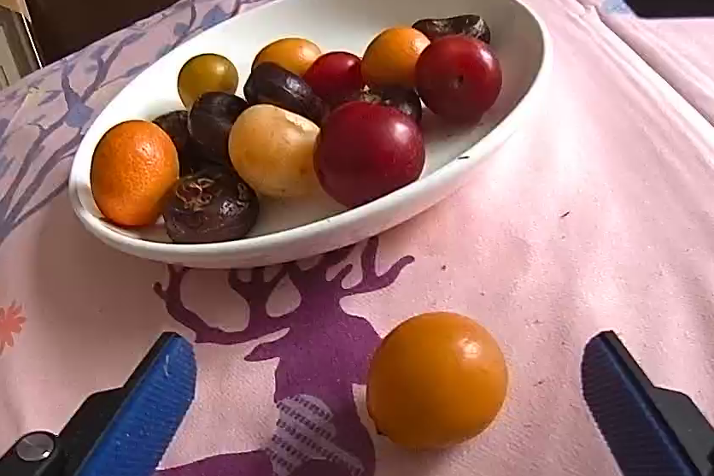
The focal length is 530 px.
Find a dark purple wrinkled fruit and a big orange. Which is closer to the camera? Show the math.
Dark purple wrinkled fruit: pixel (273, 85), depth ≈ 22.9 cm
Big orange: pixel (136, 162), depth ≈ 20.2 cm
Comparison: 20.2 < 22.9
Answer: big orange
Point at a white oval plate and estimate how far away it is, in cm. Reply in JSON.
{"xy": [344, 15], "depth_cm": 34.4}
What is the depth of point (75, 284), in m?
0.222
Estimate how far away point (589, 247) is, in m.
0.179
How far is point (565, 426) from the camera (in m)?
0.133
